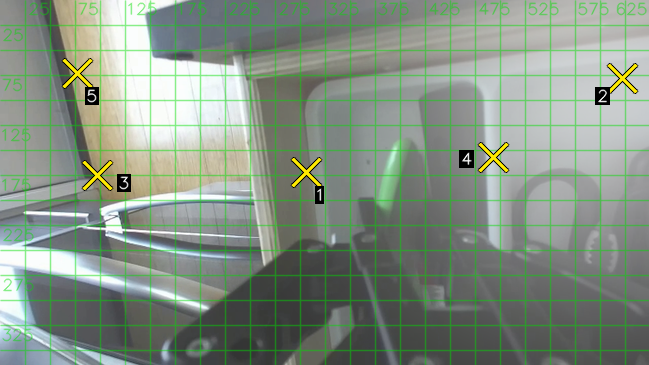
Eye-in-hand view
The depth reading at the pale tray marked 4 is 7.0 inches.
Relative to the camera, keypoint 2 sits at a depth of 6.9 inches.
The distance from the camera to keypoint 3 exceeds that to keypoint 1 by 58.3 inches.
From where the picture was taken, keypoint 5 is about 62.9 inches away.
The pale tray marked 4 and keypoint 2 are 2.7 inches apart.
